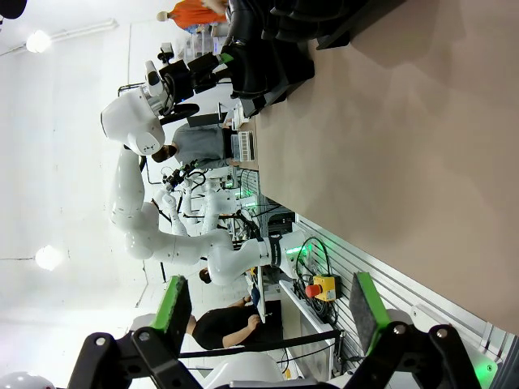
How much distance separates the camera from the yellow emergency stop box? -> 85.7 cm.
